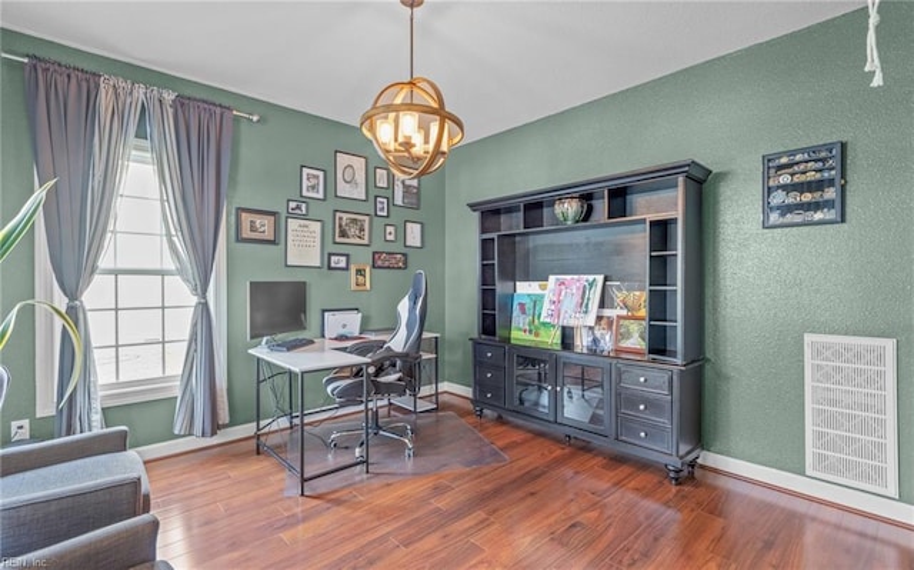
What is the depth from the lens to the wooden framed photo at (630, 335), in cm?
325.4
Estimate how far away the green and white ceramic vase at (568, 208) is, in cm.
343.8
